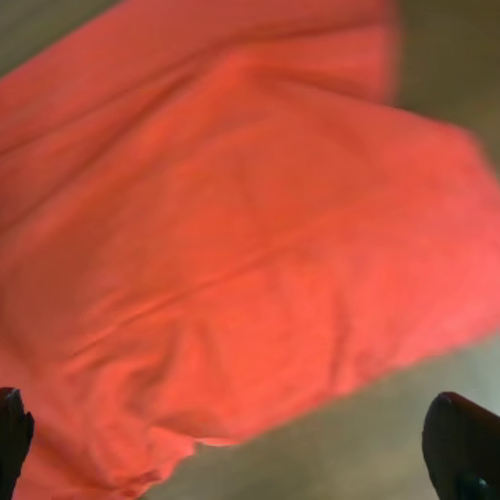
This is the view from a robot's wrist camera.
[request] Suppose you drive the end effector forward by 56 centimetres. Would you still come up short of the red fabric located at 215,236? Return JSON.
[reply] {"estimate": false}
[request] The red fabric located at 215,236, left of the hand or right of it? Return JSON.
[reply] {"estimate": "left"}
